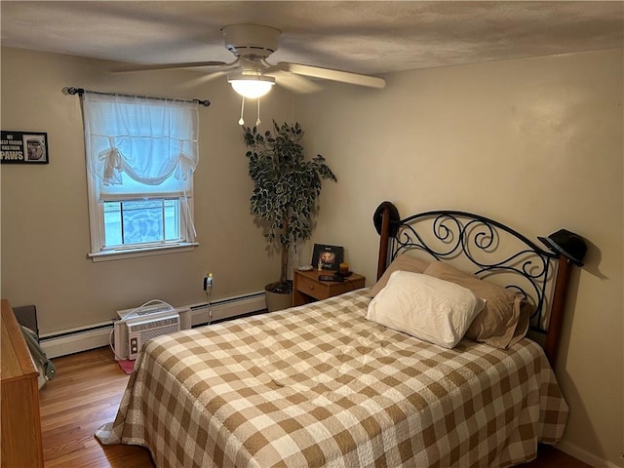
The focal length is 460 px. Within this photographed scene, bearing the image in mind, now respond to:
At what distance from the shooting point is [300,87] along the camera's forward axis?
402 cm

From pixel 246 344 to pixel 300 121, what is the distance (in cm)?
252

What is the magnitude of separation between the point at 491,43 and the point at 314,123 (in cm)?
211

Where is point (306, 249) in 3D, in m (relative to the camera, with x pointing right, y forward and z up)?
(-0.05, 4.49, -0.15)

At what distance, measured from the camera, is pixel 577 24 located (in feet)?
6.09

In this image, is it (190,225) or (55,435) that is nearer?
(55,435)

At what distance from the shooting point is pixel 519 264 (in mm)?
2801

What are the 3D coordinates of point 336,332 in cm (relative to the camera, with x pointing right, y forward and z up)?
(14, 265, -58)

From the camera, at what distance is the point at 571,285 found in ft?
8.41

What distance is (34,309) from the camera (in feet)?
10.6

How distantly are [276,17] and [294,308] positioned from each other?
1.79 metres

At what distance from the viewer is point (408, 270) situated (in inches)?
124

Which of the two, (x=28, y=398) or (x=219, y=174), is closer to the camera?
(x=28, y=398)

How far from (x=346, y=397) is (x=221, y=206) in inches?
102

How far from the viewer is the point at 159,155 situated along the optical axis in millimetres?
3678

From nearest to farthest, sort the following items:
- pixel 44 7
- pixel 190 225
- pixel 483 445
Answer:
pixel 44 7 < pixel 483 445 < pixel 190 225

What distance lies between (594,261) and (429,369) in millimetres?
1111

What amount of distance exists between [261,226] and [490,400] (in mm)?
2745

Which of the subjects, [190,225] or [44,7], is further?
[190,225]

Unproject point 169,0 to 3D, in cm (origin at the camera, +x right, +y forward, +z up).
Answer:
(-52, 167, 86)

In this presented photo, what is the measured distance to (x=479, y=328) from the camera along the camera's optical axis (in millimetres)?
2551

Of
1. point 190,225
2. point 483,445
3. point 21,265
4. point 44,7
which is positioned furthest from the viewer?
point 190,225

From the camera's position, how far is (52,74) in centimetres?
317
